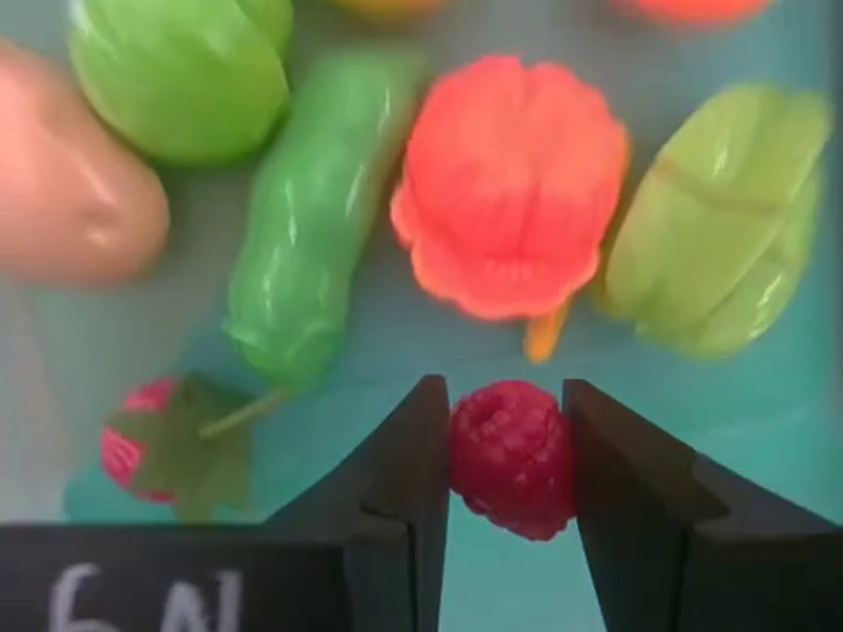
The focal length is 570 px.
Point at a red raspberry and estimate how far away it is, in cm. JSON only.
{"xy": [508, 427], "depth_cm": 9.3}
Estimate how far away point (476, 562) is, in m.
0.180
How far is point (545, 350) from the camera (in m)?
0.161
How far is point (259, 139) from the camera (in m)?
0.126
